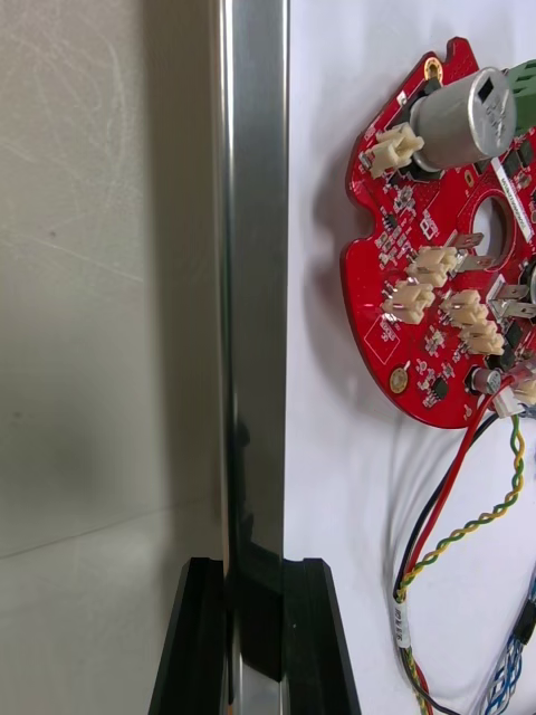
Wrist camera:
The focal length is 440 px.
Operator: the depth at the red circuit board at (447, 256)?
Robot: The camera is 97 mm from the red circuit board at (447, 256).
Operator: the depth at point (26, 146)?
Robot: The camera is 78 mm from point (26, 146).
Operator: the depth at point (25, 634)?
Robot: The camera is 99 mm from point (25, 634).
